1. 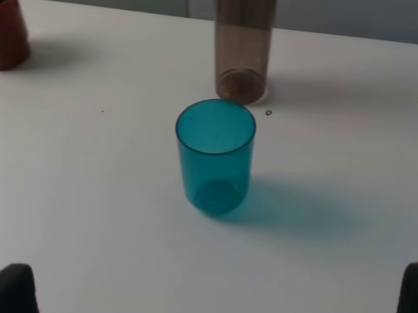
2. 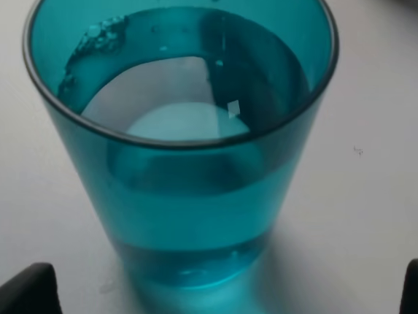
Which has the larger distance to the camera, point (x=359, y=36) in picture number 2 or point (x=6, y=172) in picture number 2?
Point (x=359, y=36) in picture number 2.
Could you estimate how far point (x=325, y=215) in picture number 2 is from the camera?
Around 7.5in.
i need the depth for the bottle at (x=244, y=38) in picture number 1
Around 20.2in.
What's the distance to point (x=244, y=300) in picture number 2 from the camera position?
Around 6.7in.
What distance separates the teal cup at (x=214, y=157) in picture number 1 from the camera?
Around 15.1in.
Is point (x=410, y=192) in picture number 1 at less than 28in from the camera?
Yep.
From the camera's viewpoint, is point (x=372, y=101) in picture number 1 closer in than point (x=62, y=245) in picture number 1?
Nope.
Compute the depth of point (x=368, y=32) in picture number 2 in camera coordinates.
Around 10.1in.
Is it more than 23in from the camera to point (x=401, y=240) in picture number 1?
Nope.
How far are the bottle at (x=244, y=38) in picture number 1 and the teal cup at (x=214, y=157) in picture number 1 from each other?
Around 7.3in.
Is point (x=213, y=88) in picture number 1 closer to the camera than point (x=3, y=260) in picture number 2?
Nope.
